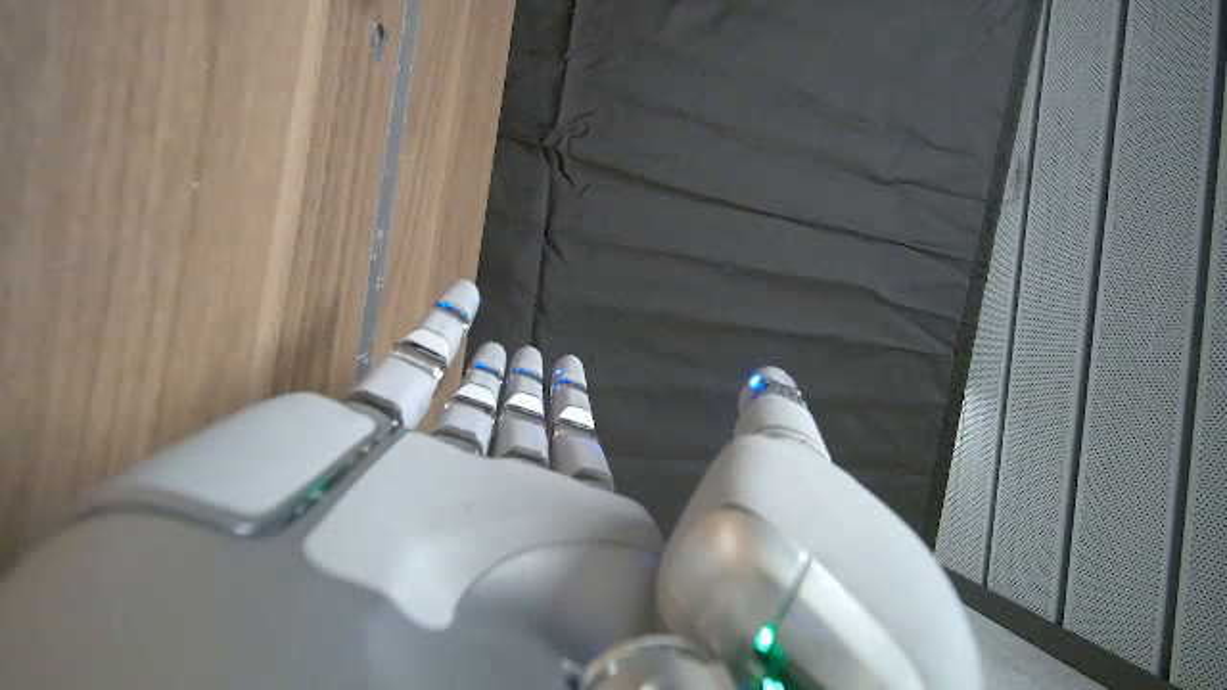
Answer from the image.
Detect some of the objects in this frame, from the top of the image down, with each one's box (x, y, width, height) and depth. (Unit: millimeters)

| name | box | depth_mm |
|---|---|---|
| black fabric sheet | [472, 0, 558, 529] | 653 |
| grey perforated metal panel | [987, 0, 135, 619] | 1260 |
| brown wooden panel | [374, 0, 140, 356] | 330 |
| grey perforated metal panel | [936, 19, 109, 566] | 1430 |

